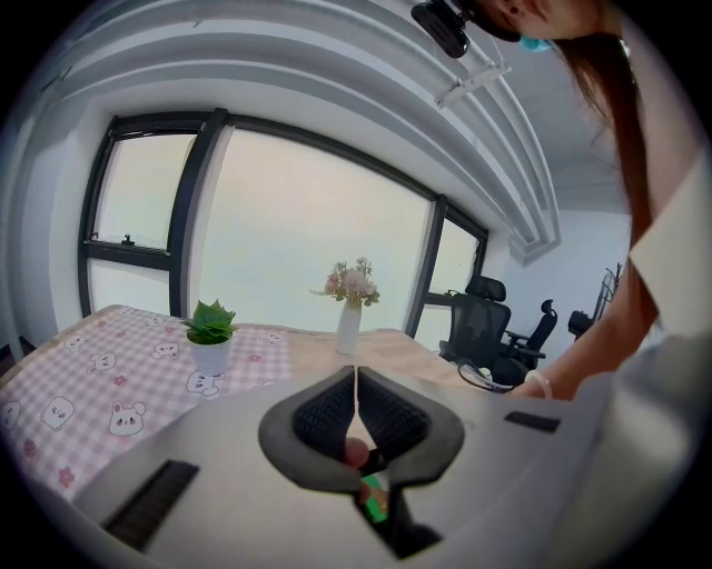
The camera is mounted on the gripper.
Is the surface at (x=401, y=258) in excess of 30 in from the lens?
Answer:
Yep
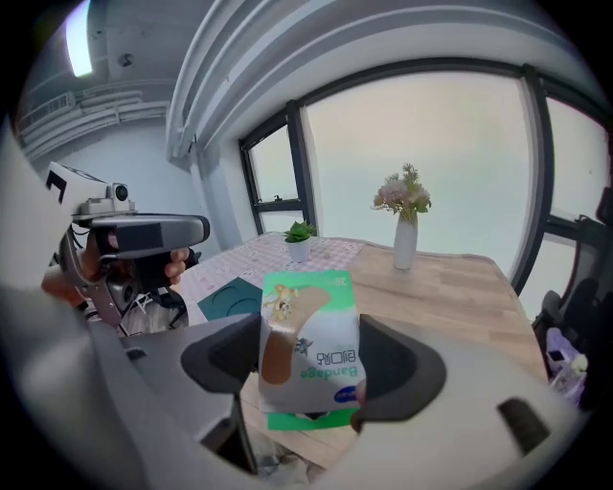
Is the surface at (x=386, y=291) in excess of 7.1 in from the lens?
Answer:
Yep
